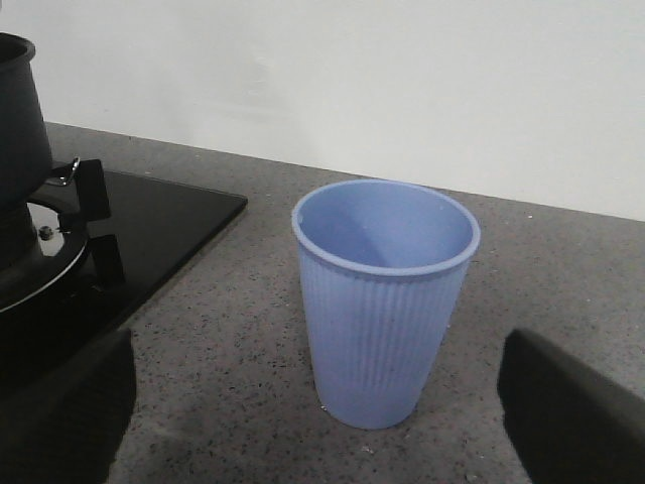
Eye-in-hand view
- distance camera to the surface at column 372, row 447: 241 mm
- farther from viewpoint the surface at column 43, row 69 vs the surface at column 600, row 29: The surface at column 43, row 69
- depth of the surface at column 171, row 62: 520 mm
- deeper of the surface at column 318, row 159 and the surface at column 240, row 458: The surface at column 318, row 159
